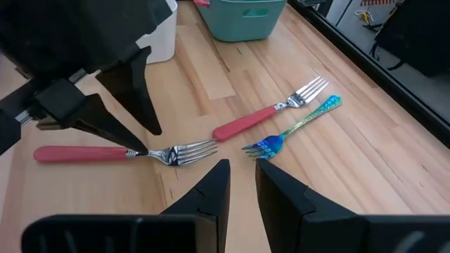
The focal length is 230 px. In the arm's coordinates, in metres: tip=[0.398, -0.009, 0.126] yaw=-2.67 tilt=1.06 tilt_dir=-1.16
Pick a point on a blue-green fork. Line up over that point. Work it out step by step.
Blue-green fork: at (271, 145)
Going straight down, the gripper lands at: (220, 241)
Offset right in the image ≈ 0.061 m
Offset up in the image ≈ 0.107 m
Image right, in the arm's axes = (cos(yaw), sin(yaw)) = (cos(-2.67), sin(-2.67)) = (-0.891, -0.454)
Image up, in the arm's axes = (-sin(yaw), cos(yaw)) = (0.454, -0.891)
Move = offset right * image right + offset up * image up = 0.061 * (-0.891, -0.454) + 0.107 * (0.454, -0.891) = (-0.006, -0.123) m
Goal = tip + move = (0.398, -0.009) + (-0.006, -0.123) = (0.392, -0.132) m
Length of the move = sqrt((-0.006)^2 + (-0.123)^2) = 0.123 m
Lined up before moving (within 0.02 m)? 0.123 >= 0.02, so no
